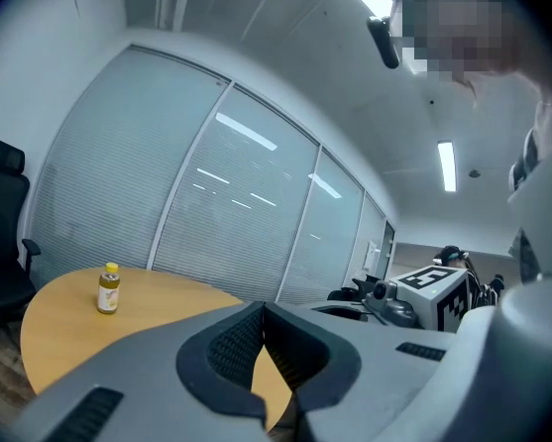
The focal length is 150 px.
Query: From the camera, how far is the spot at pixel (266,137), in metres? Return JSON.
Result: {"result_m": 1.24}
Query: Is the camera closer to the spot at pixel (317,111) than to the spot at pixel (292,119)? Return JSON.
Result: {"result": false}
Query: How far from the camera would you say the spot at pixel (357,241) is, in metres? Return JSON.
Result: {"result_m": 2.08}
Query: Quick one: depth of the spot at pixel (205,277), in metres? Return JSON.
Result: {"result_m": 0.98}
